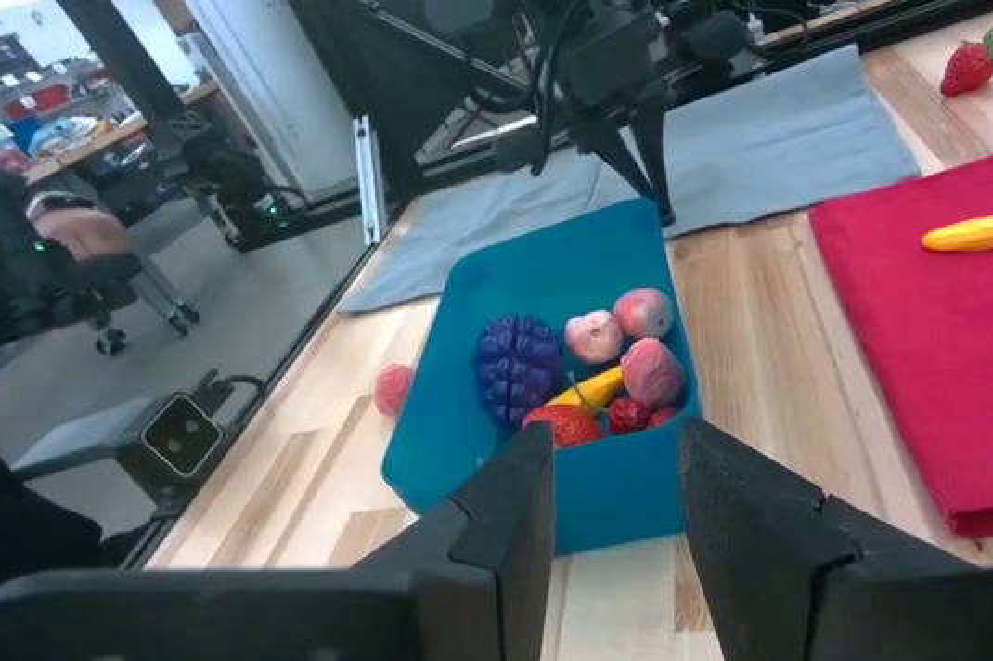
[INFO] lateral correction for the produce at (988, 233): right
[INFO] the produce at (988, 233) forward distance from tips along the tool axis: 20 centimeters
